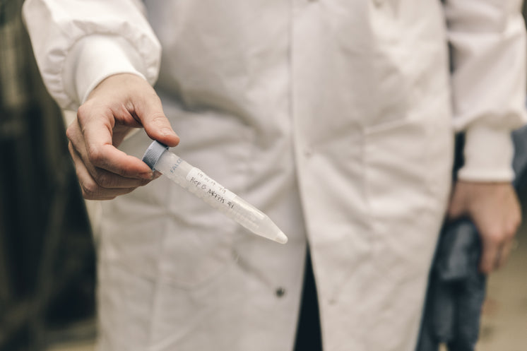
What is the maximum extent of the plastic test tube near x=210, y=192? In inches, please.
4.4 in

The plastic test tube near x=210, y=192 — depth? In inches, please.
19.0 in

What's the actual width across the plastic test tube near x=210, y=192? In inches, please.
0.6 in

